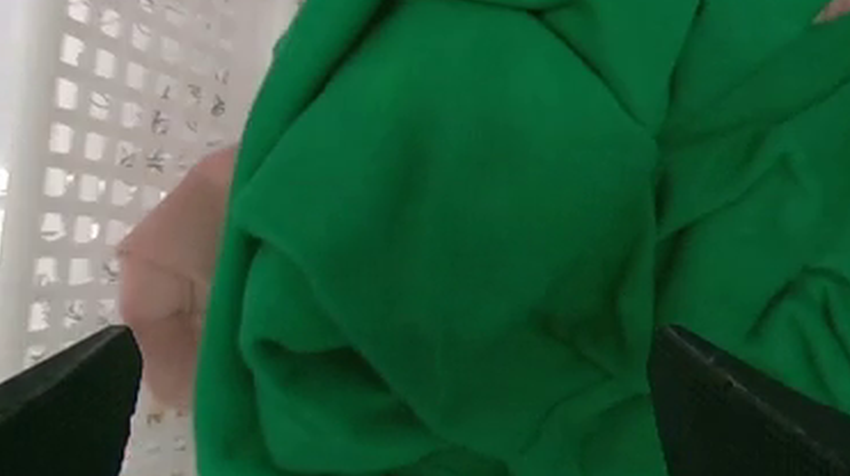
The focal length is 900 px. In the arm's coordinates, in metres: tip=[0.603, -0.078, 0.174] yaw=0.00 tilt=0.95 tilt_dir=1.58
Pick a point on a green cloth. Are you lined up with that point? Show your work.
Green cloth: at (560, 124)
Spot straight below the gripper: (396, 339)
Error right in the image ≈ 0.036 m
Error up in the image ≈ 0.047 m
Image right, in the arm's axes = (cos(yaw), sin(yaw)) = (cos(0.00), sin(0.00)) = (1.000, 0.000)
Image up, in the arm's axes = (-sin(yaw), cos(yaw)) = (0.000, 1.000)
Move = error right · image right + error up · image up = 0.036 · (1.000, 0.000) + 0.047 · (0.000, 1.000) = (0.036, 0.047) m
New position = tip + move = (0.603, -0.078) + (0.036, 0.047) = (0.639, -0.031) m
Distance to move = √(0.036² + 0.047²) = 0.059 m
Lined up (within 0.02 m)? 0.059 ≥ 0.02, so no
